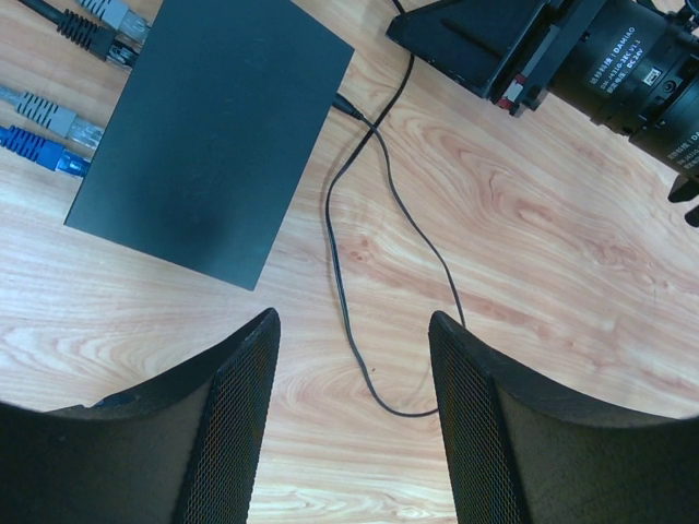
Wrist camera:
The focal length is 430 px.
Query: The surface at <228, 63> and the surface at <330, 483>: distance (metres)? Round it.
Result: 0.29
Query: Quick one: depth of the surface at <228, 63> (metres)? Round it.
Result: 0.22
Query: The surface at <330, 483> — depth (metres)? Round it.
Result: 0.32
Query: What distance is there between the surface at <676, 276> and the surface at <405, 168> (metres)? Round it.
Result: 0.43
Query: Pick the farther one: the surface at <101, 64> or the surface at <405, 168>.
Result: surface at <405, 168>
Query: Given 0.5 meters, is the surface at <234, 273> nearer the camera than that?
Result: yes
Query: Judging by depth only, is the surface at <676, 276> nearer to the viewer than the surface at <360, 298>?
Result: no
